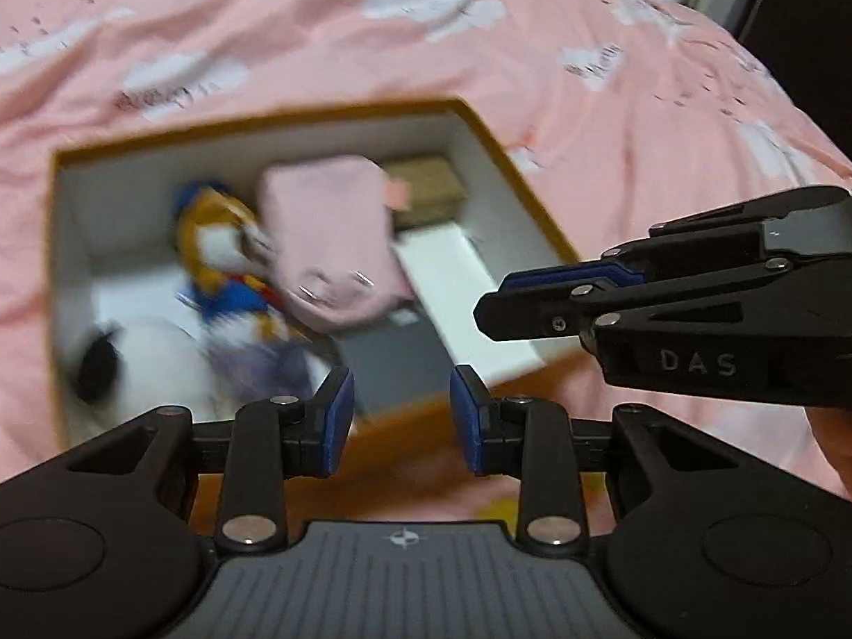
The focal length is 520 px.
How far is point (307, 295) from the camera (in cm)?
31.8
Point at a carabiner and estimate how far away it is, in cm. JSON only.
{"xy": [316, 294], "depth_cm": 32.0}
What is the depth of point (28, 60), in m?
0.44
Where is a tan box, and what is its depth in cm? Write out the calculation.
Position in the image: (425, 186)
Endpoints: (420, 158), (432, 224)
Apparent span = sqrt((432 - 420)^2 + (224 - 158)^2) = 67 px
Real span ≈ 5.3 cm
Depth = focal length * real span / apparent span = 520 * 5.3 / 67 = 41.1 cm
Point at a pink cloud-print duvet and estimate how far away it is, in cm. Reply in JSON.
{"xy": [331, 20], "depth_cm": 58.4}
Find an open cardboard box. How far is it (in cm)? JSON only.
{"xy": [485, 142], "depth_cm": 36.8}
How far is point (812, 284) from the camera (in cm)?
8.7
